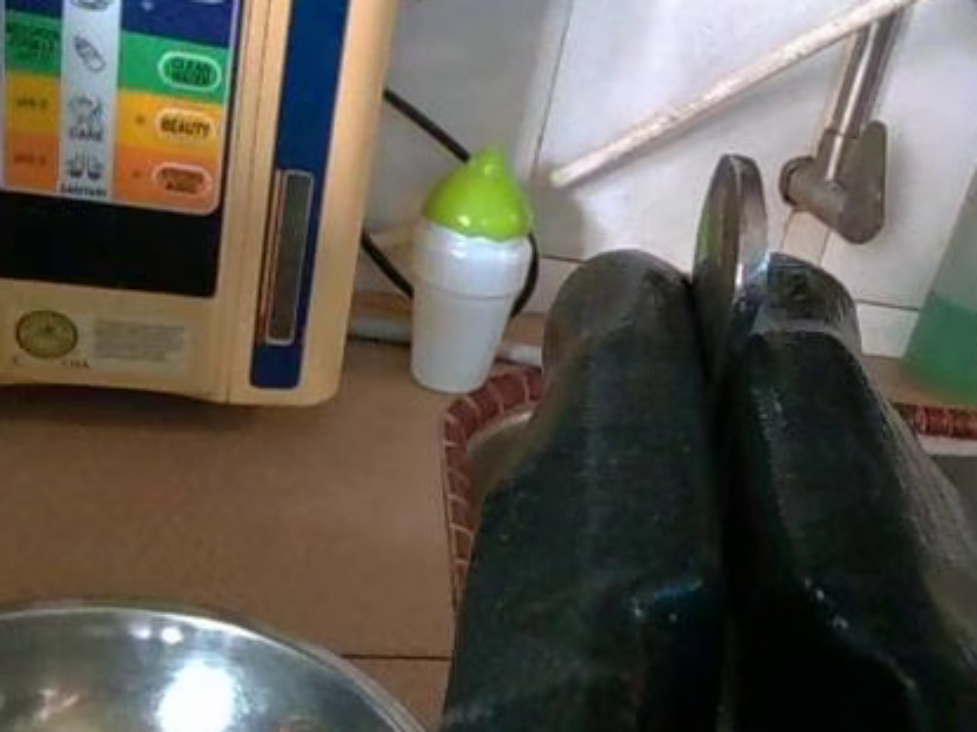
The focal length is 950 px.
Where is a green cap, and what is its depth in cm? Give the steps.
Pixel: (479, 203)
Endpoints: (442, 225), (519, 184)
Apparent size = √((519 − 442)² + (225 − 184)²) = 87 px
Actual size ≈ 4.0 cm
Distance from the camera = focal length × actual size / apparent size = 950 × 4.0 / 87 = 43.7 cm
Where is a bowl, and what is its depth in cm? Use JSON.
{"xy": [38, 709], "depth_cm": 22.6}
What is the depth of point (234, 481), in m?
0.350
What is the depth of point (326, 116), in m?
0.328
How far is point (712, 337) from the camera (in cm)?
8.2
